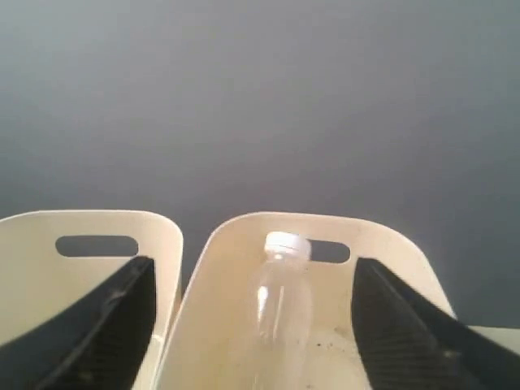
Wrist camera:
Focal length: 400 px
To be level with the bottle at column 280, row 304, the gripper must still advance 23.8 centimeters.
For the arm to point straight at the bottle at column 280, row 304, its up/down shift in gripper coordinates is 19.2 centimeters down.
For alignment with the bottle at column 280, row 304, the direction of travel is right.
